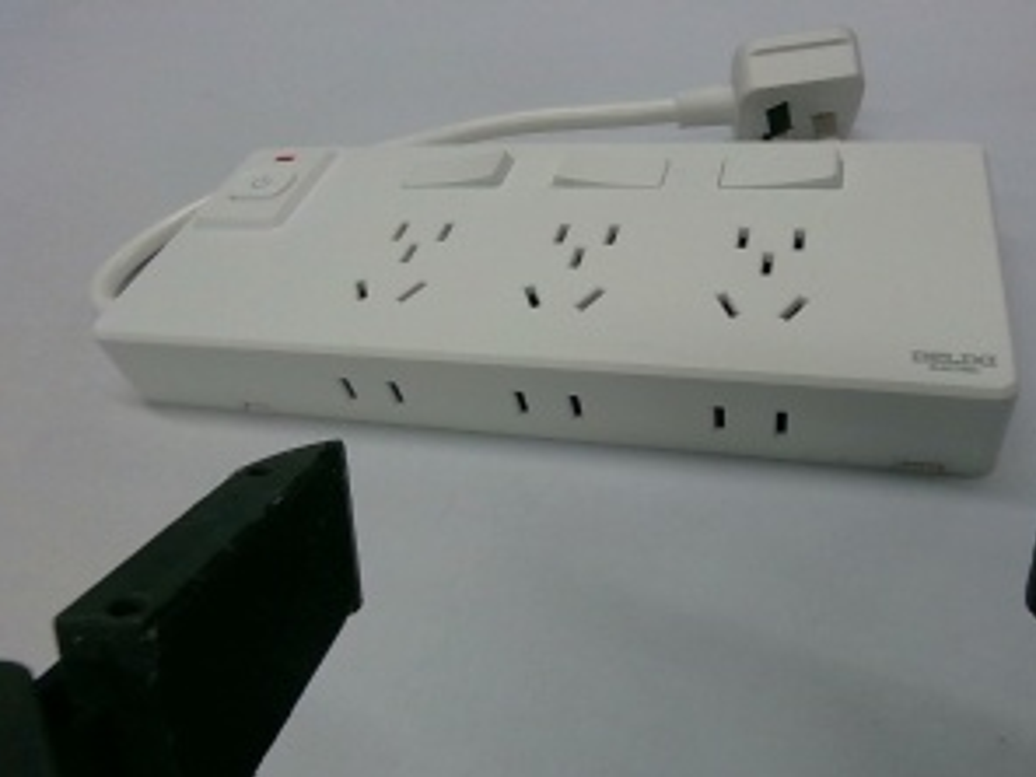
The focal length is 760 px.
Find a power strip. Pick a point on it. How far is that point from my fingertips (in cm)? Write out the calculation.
Where the fingertips would meet: at (681, 463), depth ~ 11.2 cm
Power strip: at (708, 295), depth ~ 16.4 cm
Ahead = object depth - fingertip depth = 16.4 - 11.2 = 5.2 cm
Right of the fingertips ~ 1.0 cm
Down from the fingertips ~ -3.3 cm
Distance = sqrt(ahead**2 + right**2 + down**2) = sqrt(5.2**2 + 1.0**2 + (-3.3)**2) = 6.2 cm
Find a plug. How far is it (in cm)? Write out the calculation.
Location: (796, 71)
Edge pixels: (733, 84), (862, 84)
Span in the image = 862 - 733 = 129 px
True span ~ 3.6 cm
Depth = focal length * true span / span in the image = 760 * 3.6 / 129 = 21.2 cm
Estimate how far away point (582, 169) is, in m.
0.201
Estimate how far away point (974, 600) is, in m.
0.137
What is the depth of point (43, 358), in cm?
22.2
